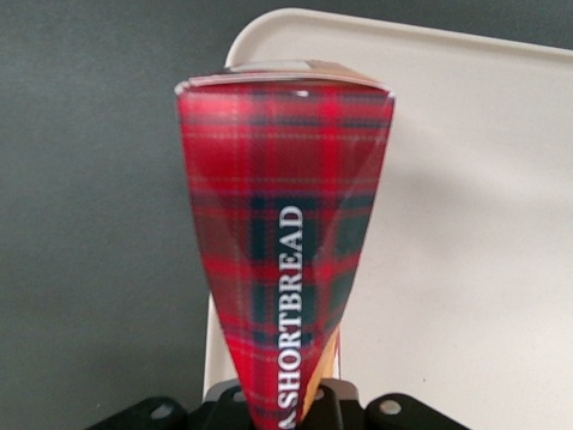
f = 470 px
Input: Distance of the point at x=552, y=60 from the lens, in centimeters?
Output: 25.0 centimeters.
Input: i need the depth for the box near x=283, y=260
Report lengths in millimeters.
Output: 98 millimeters.
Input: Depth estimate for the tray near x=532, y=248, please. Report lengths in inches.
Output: 10.8 inches.
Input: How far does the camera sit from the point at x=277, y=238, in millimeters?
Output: 97 millimeters.
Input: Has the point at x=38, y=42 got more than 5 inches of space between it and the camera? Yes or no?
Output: Yes.
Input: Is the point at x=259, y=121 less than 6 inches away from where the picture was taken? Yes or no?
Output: Yes.
